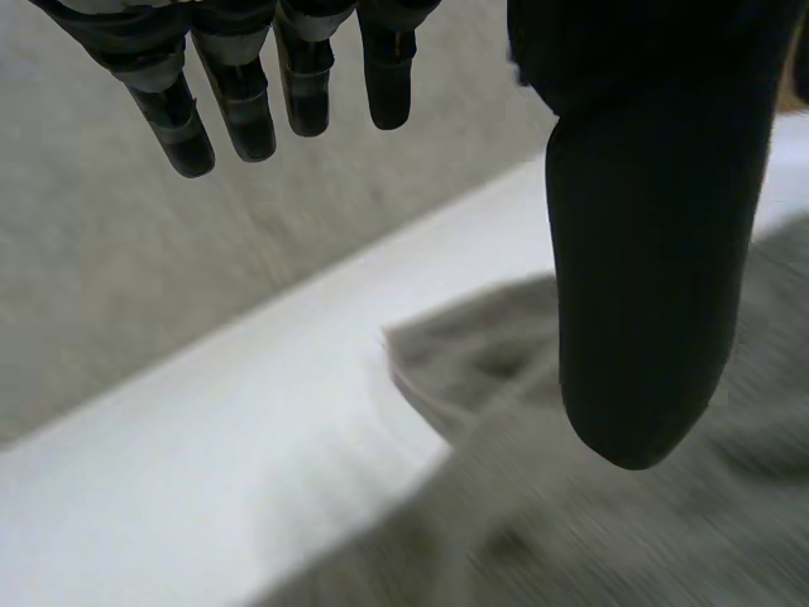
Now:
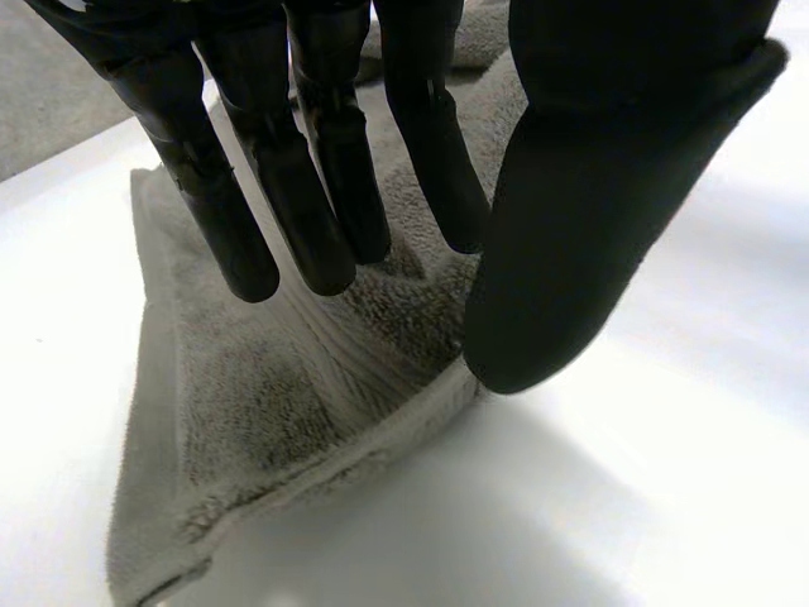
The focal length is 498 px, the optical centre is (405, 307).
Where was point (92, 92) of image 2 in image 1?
[212, 300]
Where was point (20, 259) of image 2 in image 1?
[148, 488]
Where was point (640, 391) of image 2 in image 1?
out of view
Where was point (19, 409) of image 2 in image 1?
out of view
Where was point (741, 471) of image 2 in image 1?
out of view
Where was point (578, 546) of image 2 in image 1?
out of view
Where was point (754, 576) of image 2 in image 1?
out of view
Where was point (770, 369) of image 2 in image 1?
out of view
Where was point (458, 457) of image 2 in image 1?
out of view
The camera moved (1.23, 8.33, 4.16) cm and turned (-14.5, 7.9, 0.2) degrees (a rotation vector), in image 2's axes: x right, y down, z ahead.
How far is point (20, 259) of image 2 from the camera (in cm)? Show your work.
Same point in image 1: (148, 488)
Lens distortion: small
With the camera's turn undone = (148, 488) rotated by (14.5, -7.9, -0.2) degrees = (73, 365)
Disparity in y = 365 - 259 = 106 px
Pixels from centre = 365 - 307 = 58 px
Depth = (focal length * move down - pixels from centre * move ahead) / disparity = (498 * 8.33 - 58 * 4.16) / 106 = (4148.34 - 241.28) / 106 = 3907.06 / 106 = 36.9 cm
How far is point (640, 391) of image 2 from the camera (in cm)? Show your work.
Same point in image 1: out of view, so can't triangulate
Depth by eye ≈ 18.3 cm
